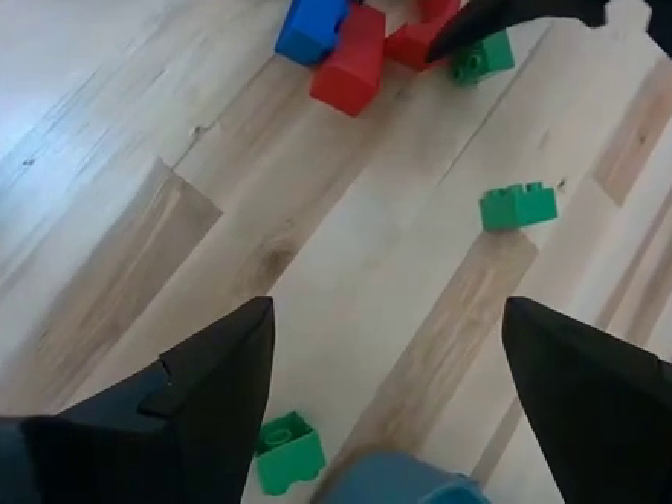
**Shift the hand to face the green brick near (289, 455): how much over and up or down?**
left 3.4 centimetres and down 12.1 centimetres

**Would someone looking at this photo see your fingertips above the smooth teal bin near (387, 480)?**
yes

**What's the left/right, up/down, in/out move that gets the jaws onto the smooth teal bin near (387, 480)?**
right 1.3 centimetres, down 13.6 centimetres and forward 8.5 centimetres

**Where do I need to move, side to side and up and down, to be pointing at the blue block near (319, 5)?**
left 2.0 centimetres and up 7.7 centimetres

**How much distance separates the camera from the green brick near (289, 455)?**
23.0 centimetres

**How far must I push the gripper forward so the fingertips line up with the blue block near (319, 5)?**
16.2 centimetres

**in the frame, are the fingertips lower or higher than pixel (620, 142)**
lower

